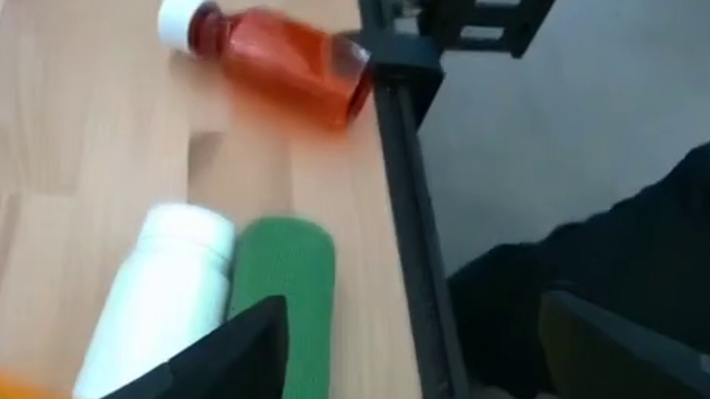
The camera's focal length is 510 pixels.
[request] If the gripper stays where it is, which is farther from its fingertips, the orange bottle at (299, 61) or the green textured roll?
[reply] the orange bottle
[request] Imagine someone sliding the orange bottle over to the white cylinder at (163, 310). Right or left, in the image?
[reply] left
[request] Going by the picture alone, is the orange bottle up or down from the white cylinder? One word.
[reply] up
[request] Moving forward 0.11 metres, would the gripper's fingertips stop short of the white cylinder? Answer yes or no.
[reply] no
